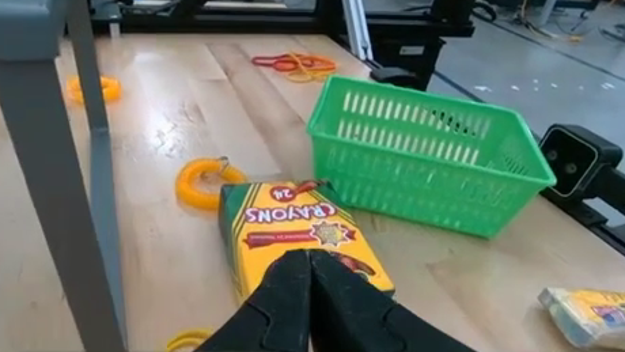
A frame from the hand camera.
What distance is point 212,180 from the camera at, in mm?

314mm

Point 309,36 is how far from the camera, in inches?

26.3in

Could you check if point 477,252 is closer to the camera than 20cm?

no

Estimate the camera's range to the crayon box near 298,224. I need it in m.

0.248m

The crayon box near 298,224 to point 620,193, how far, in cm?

24.3cm

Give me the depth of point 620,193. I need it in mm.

334mm

